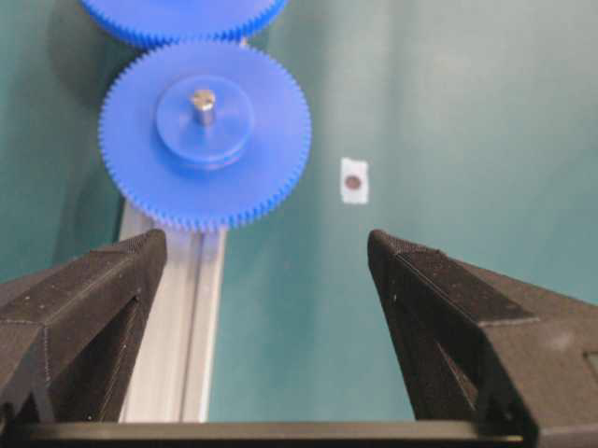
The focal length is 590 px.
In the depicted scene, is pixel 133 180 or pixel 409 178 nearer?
pixel 133 180

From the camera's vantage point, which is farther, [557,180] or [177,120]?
[557,180]

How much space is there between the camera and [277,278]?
366 millimetres

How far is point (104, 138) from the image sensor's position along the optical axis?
1.105 ft

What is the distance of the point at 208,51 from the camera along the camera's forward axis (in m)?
0.359

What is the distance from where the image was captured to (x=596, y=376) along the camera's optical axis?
8.8 centimetres

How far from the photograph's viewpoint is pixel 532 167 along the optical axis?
1.345ft

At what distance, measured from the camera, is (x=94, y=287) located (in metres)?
0.117

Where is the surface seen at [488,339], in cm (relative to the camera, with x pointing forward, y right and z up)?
(9.1, 3.1, -1.8)

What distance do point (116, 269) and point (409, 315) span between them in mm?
67

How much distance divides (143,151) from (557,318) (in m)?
0.275

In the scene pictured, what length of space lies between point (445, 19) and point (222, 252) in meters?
0.254

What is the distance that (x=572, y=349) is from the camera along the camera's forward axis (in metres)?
0.090

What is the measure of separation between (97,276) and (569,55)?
0.438 m

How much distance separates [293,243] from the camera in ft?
1.232

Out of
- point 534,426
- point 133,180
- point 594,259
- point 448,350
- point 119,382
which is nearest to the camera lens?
point 534,426

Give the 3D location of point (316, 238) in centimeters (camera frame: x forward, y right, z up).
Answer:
(37.8, 1.8, -1.2)

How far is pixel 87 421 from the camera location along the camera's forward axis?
12.3 centimetres

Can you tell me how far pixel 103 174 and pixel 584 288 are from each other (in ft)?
1.042

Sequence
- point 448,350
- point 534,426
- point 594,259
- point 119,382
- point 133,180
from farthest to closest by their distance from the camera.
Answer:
point 594,259 → point 133,180 → point 119,382 → point 448,350 → point 534,426

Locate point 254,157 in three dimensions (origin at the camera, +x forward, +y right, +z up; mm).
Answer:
(338, -19, 36)

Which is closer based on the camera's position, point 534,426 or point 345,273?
point 534,426
